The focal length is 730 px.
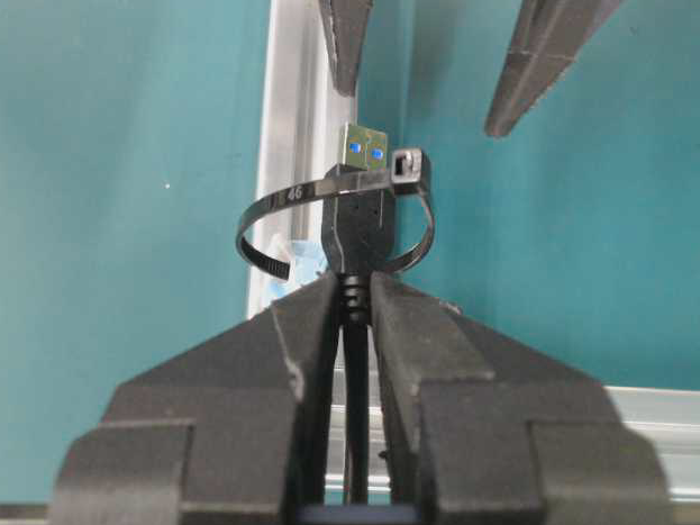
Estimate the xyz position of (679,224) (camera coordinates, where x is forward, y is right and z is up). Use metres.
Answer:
(0.279, 0.125, 0.015)

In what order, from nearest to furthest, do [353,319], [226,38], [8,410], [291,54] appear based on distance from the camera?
1. [353,319]
2. [8,410]
3. [291,54]
4. [226,38]

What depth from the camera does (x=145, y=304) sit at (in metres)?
0.231

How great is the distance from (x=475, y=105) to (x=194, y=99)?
0.350ft

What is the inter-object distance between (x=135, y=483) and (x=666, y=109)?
0.288m

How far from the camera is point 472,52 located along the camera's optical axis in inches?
11.56

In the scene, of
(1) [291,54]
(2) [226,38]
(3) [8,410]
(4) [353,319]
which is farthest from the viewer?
(2) [226,38]

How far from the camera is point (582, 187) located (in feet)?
0.911

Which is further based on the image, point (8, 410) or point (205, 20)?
point (205, 20)

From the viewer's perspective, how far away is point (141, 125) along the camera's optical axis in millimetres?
255

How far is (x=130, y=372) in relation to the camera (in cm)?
22.2

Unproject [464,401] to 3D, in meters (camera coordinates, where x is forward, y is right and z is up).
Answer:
(0.078, 0.012, -0.015)

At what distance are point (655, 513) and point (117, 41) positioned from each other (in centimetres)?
25.3

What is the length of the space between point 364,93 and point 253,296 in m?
0.106

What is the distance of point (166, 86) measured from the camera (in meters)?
0.263

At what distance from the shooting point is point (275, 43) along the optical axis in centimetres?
24.3

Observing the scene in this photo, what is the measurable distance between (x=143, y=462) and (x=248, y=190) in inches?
7.44

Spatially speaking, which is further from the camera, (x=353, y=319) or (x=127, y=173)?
(x=127, y=173)

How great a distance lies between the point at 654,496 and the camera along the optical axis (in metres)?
0.066

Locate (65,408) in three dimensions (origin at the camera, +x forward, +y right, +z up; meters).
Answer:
(0.215, -0.084, -0.043)

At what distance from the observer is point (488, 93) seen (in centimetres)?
28.7

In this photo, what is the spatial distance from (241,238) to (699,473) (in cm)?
14.6

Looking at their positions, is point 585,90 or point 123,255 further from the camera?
point 585,90
